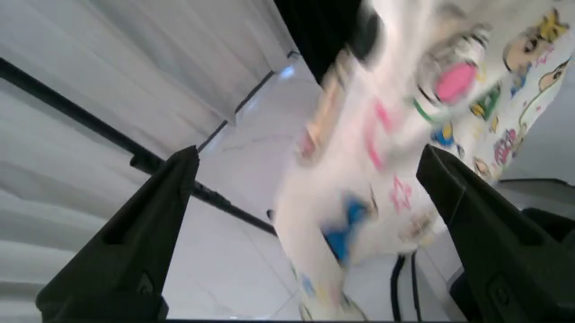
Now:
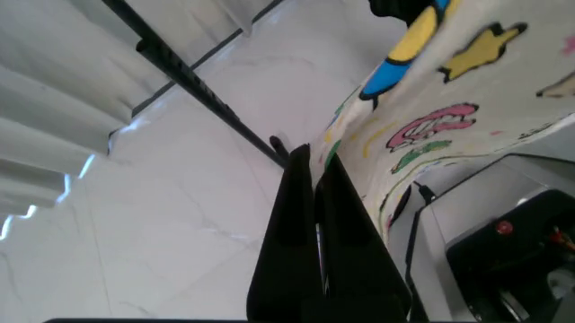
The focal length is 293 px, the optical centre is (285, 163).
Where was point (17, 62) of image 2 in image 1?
[32, 189]
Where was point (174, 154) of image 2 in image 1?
[180, 246]
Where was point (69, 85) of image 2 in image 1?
[78, 200]
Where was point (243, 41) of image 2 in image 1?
[229, 130]
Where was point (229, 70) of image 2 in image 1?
[221, 157]
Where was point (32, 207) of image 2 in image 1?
out of view
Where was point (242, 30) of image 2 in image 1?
[227, 121]
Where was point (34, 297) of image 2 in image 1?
out of view
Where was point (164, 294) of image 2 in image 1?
out of view
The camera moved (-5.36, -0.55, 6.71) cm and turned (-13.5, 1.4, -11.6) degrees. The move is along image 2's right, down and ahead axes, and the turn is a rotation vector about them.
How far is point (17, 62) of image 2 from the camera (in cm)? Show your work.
Same point in image 1: (32, 189)
Lens distortion: small
Without the rotation = (32, 189) rotated by (13.5, -1.4, 11.6) degrees = (19, 65)
Shift in y = 65 - 62 = 3 px, too small to triangulate
Depth ≈ 103.7 cm
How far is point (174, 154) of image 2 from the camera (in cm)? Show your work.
Same point in image 1: (180, 246)
Lens distortion: small
Without the rotation = (180, 246) rotated by (13.5, -1.4, 11.6) degrees = (168, 153)
Shift in x = 168 - 174 = -6 px, too small to triangulate
Depth ≈ 132.2 cm
